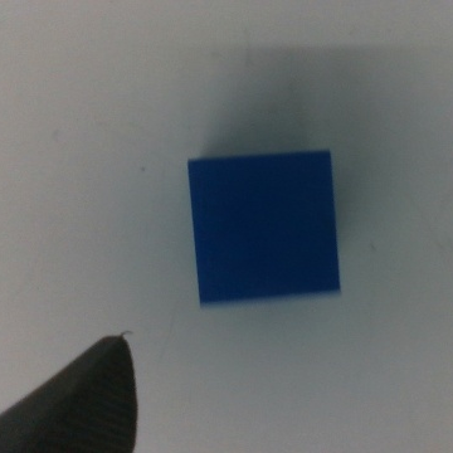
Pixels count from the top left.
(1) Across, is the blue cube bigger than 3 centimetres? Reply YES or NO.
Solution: YES
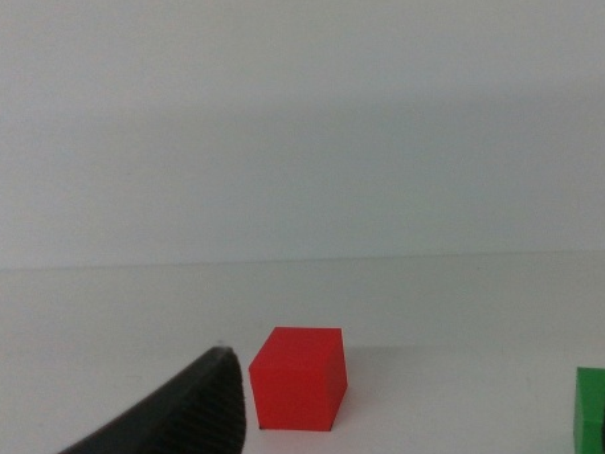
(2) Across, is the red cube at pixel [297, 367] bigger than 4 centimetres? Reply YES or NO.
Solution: YES
